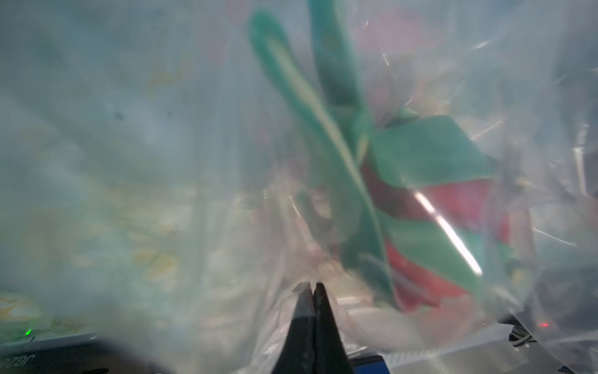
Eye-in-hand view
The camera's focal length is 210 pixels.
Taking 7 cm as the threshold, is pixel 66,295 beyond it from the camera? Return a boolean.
true
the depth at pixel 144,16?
10.0 cm
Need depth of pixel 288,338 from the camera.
6.6 cm
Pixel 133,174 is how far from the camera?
12.3 cm
